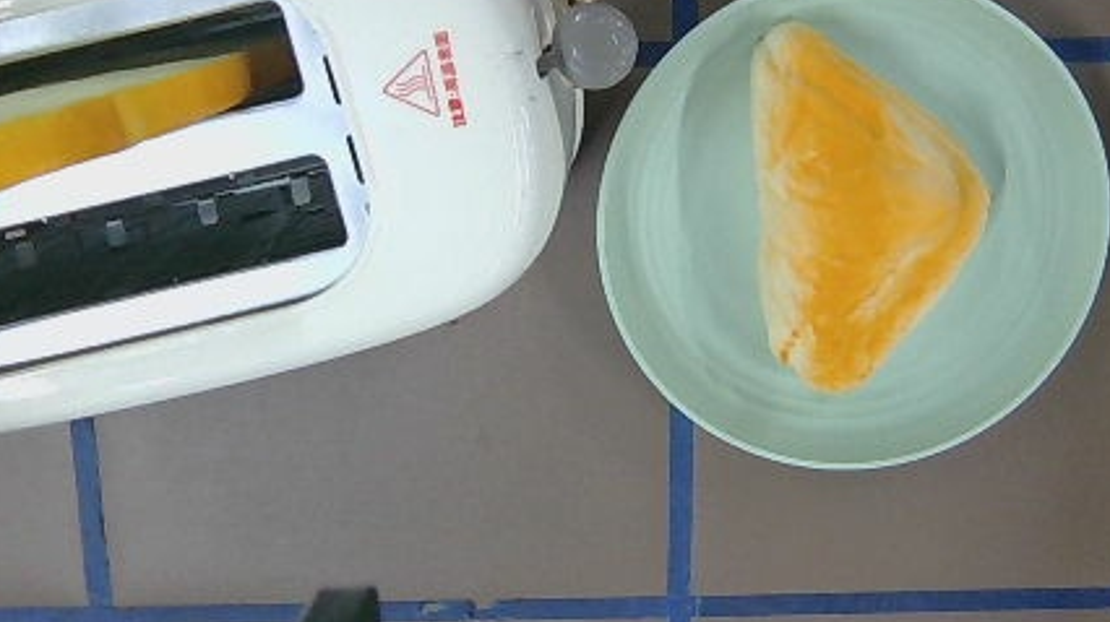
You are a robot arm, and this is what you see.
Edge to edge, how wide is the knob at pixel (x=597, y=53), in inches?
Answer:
around 0.9 inches
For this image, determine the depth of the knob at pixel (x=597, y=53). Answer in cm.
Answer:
around 33.5 centimeters
